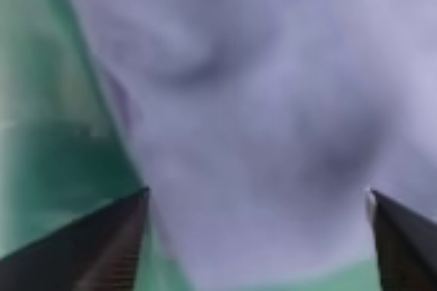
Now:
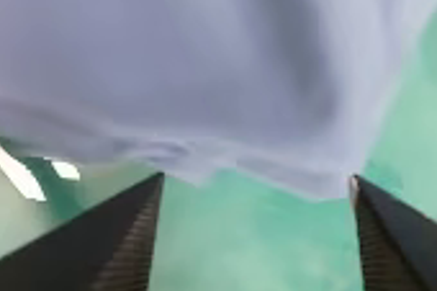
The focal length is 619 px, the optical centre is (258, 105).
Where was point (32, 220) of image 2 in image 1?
out of view
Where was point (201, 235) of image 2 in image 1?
out of view
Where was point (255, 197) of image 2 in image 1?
out of view
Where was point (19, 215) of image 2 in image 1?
out of view
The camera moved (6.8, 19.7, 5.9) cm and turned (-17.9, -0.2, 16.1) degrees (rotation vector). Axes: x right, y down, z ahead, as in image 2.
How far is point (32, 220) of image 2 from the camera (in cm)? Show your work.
In image 1: out of view, so can't triangulate
Depth ≈ 29.9 cm
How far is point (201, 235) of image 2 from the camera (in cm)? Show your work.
In image 1: out of view, so can't triangulate
Depth ≈ 33.6 cm
